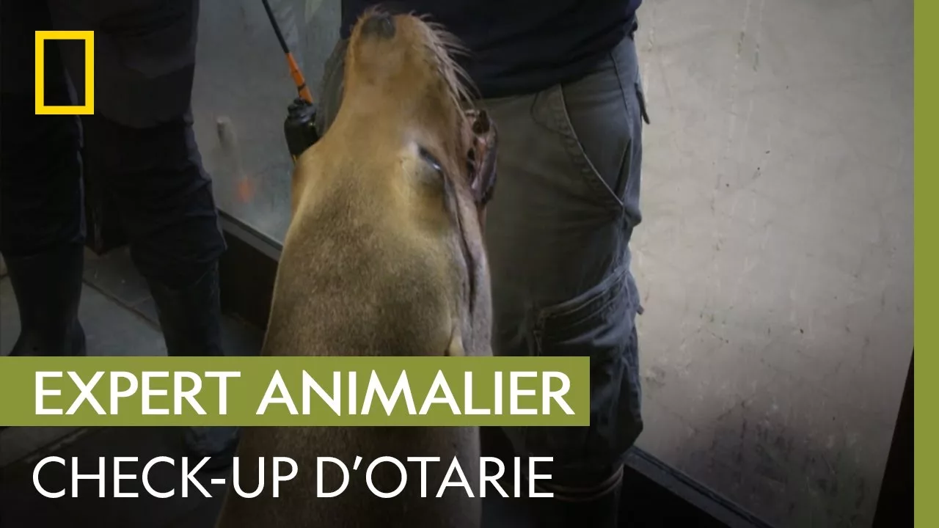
Query: From the camera's point of view, which is nearer: the surface at column 386, row 168 or the black rubber boot at column 196, row 339?
Result: The surface at column 386, row 168.
Query: How much more remote from the camera is the dark trousers at column 565, row 251 than the surface at column 420, row 358 (feet)?
Result: 1.5 ft.
Query: How distant is the dark trousers at column 565, row 251 from the black rubber boot at column 196, row 339 (feet)?
Result: 3.3 ft.
Query: Give the depth of the surface at column 623, row 116 relative to the camera. (in feet)
Result: 6.9 ft.
